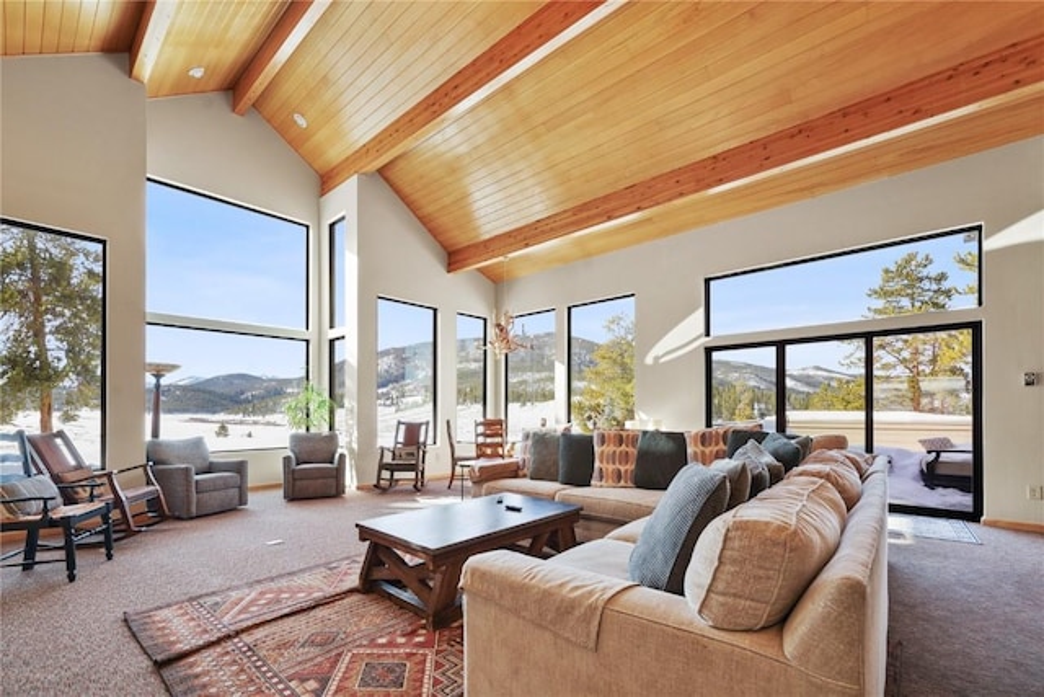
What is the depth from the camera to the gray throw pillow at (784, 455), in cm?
327.8
